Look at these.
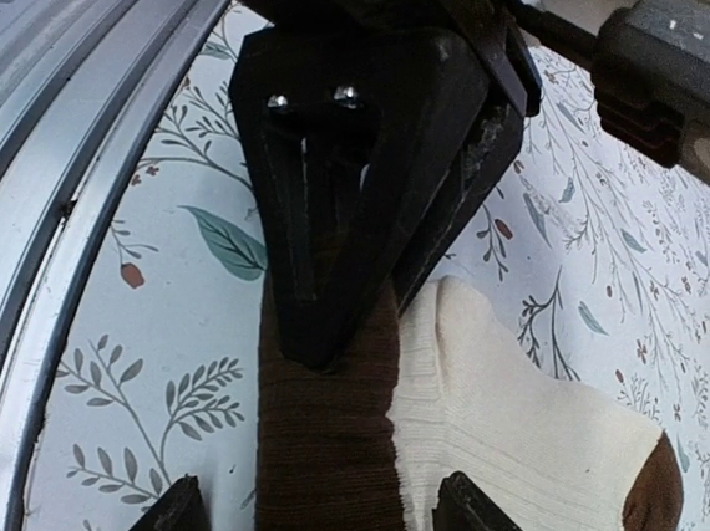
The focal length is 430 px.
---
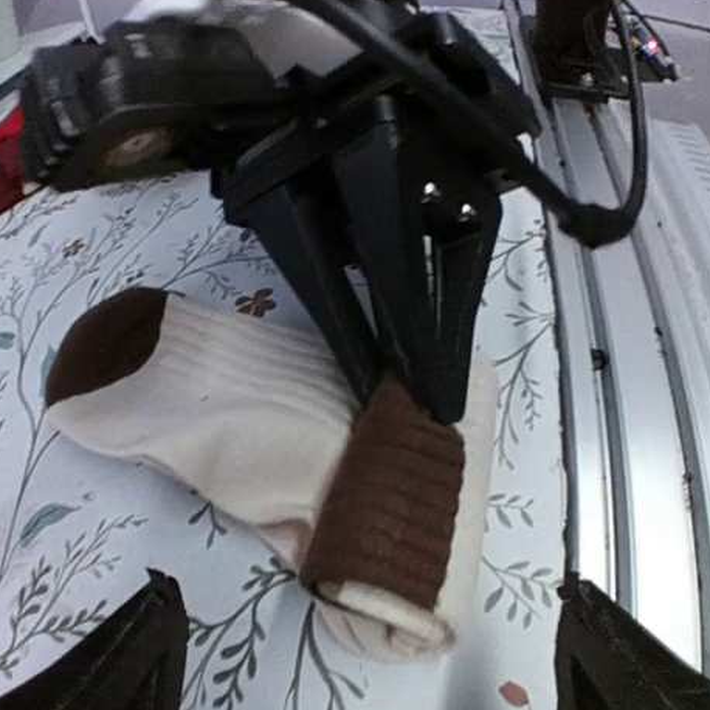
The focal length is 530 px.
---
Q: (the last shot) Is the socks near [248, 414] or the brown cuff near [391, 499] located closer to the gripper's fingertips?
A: The brown cuff
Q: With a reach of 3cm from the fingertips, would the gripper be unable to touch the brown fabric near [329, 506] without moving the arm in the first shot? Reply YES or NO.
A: NO
